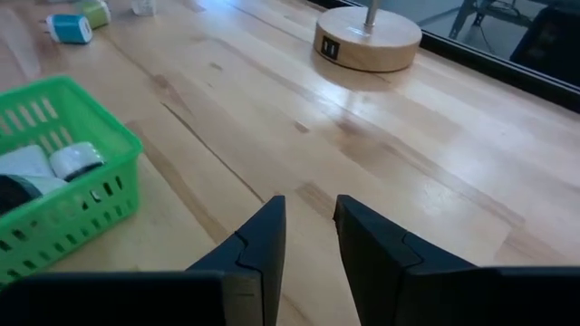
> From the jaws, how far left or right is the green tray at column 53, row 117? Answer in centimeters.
Left by 18.5 centimeters.
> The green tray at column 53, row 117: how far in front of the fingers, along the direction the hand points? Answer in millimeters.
118 millimeters.
